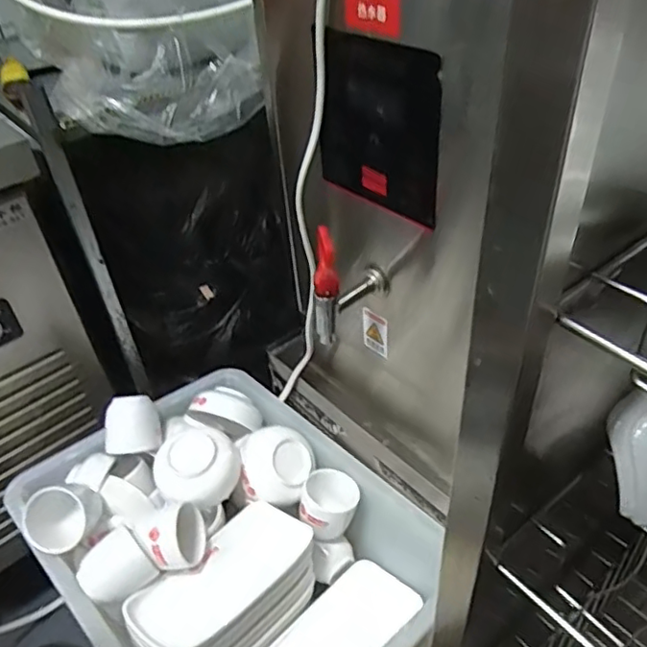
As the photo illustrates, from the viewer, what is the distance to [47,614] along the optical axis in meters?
1.01

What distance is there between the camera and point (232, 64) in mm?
765

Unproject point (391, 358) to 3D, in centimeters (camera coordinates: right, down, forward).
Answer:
(9.8, 5.1, 88.1)

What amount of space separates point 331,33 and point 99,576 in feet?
1.94

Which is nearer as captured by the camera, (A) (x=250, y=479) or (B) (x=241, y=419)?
(A) (x=250, y=479)

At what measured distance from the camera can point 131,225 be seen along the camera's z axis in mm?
828

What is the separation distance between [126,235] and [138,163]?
0.11 meters

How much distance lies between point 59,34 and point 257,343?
0.55m

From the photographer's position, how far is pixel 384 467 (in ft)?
2.50

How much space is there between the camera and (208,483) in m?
0.74

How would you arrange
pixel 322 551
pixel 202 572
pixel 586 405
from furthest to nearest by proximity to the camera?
1. pixel 322 551
2. pixel 202 572
3. pixel 586 405

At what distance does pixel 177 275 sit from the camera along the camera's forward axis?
0.92 metres

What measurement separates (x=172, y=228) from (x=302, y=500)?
0.42 meters

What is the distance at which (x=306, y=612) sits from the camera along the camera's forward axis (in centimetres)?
75.0

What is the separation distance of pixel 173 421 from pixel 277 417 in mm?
170

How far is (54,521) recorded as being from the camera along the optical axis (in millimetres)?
706

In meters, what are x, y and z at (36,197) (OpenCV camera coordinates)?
(-0.357, -0.157, 0.759)

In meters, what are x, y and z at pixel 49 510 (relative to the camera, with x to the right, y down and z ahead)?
(-0.316, 0.215, 0.692)

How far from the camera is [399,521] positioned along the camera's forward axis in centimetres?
73.1

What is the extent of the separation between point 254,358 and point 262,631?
465 millimetres

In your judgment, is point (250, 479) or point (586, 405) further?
point (250, 479)

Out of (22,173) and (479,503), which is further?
(22,173)

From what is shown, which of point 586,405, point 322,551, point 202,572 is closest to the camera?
point 586,405
